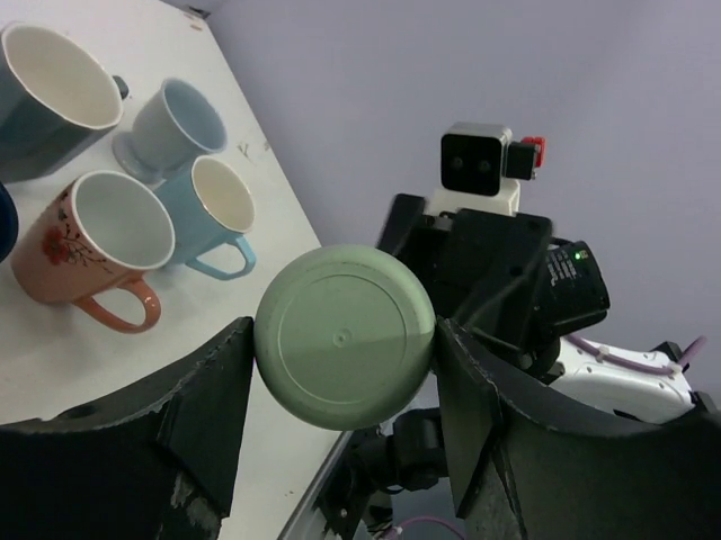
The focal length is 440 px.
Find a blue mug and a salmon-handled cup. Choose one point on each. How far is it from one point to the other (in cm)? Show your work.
Blue mug: at (216, 225), depth ≈ 39.8 cm
Salmon-handled cup: at (104, 233), depth ≈ 34.7 cm
Difference across the image ≈ 7.4 cm
Depth difference = 39.8 − 34.7 = 5.1 cm
Total distance = √(difference across the image² + depth difference²) = √(7.4² + 5.1²) = 9.0 cm
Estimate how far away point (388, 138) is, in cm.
78.3
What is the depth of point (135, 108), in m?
0.523
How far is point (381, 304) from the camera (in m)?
0.130
